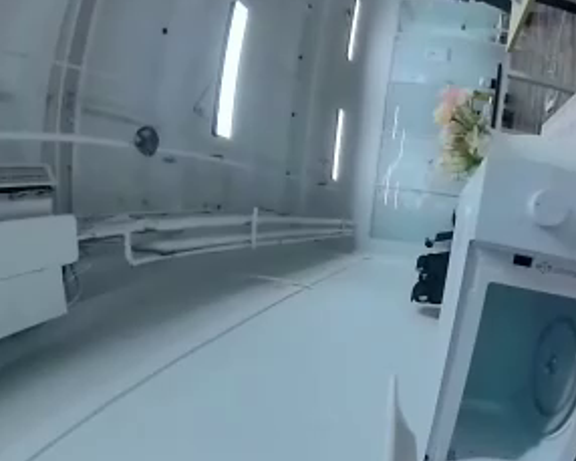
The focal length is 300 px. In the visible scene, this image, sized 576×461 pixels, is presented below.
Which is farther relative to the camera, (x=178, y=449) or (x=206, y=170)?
(x=206, y=170)

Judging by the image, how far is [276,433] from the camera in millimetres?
850

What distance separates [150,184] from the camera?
308.1 centimetres

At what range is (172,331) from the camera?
1772 mm

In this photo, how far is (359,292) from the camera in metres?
2.67

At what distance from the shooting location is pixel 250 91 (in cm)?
423.2

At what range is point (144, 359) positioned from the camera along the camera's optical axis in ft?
4.65

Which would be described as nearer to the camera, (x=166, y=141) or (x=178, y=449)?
(x=178, y=449)

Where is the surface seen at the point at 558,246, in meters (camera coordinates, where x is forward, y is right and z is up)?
(0.238, 0.271, 0.004)

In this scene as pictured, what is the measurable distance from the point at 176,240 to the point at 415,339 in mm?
1740

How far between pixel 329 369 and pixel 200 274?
2324 millimetres

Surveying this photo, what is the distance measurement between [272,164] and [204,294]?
2.82m

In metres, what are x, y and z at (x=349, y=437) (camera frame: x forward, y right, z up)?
(0.798, 0.156, -0.639)

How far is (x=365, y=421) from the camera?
869mm

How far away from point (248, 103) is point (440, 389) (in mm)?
4392

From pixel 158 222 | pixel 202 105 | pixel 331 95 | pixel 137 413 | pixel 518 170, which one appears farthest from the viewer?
pixel 331 95

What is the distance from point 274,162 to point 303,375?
4078mm

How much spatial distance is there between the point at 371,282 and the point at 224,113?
2.07 meters

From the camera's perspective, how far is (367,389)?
1080 mm

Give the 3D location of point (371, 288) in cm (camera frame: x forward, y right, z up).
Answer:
(283.3, 77.8, -53.6)

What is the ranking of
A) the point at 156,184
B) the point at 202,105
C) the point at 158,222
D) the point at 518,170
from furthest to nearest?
the point at 202,105
the point at 156,184
the point at 158,222
the point at 518,170

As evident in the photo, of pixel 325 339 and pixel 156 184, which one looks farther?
pixel 156 184

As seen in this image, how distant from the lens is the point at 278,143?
500.4 centimetres
